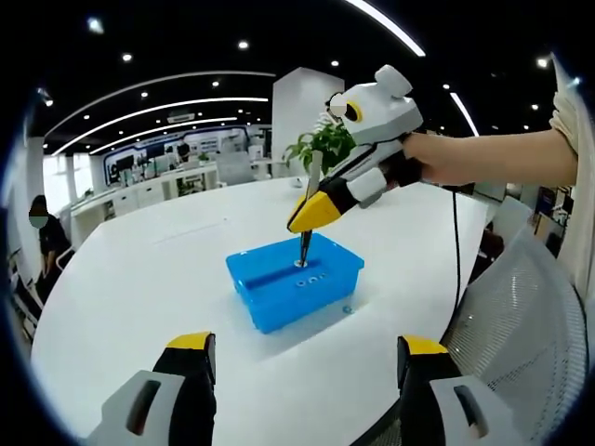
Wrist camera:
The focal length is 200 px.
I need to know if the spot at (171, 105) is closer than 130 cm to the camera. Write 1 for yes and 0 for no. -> 0
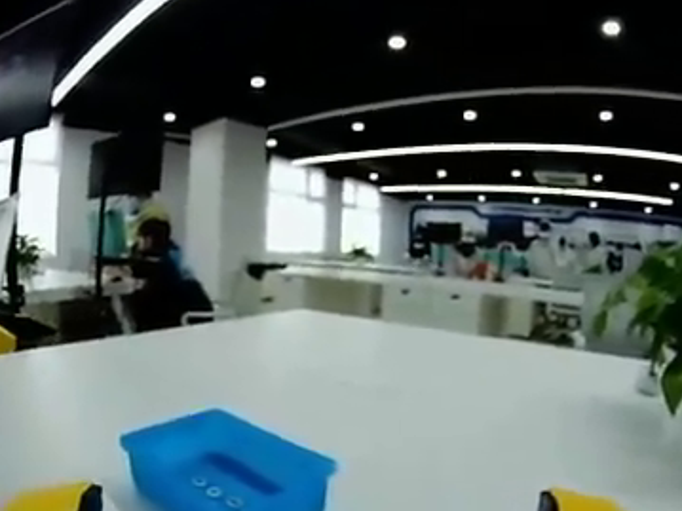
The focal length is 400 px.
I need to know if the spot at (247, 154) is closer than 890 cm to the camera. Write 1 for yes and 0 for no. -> 1
